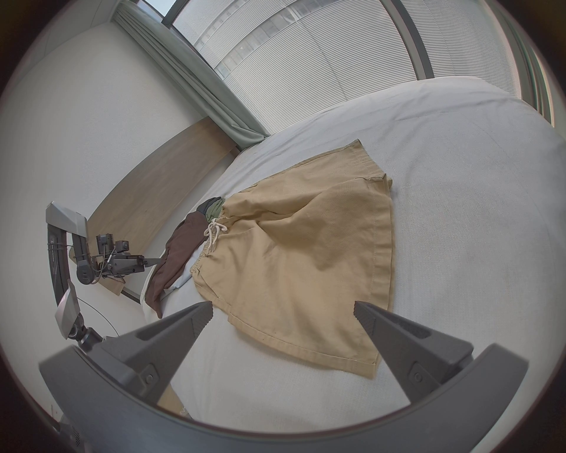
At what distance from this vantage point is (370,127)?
36.9cm

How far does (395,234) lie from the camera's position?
0.16m

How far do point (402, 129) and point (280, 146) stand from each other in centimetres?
56.1

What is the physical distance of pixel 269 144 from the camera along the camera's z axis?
2.965 feet

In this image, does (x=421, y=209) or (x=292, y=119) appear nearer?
(x=421, y=209)

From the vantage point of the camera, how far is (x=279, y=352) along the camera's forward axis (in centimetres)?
15.4

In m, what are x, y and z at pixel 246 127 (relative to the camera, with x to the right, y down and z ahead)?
(-0.300, -0.836, 1.134)

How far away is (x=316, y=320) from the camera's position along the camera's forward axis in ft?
0.51

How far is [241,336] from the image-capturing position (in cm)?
19.4

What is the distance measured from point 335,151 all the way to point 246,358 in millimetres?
472

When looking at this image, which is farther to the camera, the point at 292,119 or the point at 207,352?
the point at 292,119

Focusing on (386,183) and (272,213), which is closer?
(386,183)

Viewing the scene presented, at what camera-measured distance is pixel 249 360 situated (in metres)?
0.16

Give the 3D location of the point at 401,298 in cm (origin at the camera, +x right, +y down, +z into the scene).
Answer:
(12.0, 7.2, 12.1)

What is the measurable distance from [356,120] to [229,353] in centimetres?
74.1

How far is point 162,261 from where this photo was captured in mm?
501

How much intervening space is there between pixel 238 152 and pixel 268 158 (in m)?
0.88

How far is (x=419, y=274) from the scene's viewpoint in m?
0.12

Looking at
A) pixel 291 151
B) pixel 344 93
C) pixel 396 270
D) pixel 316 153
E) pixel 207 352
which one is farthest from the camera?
pixel 344 93

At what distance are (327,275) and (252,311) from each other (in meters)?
0.11

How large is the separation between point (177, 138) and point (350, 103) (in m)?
1.21

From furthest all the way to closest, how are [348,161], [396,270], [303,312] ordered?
[348,161] → [303,312] → [396,270]

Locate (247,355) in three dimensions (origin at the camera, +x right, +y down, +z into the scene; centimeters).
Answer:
(-4.7, 17.7, 17.0)
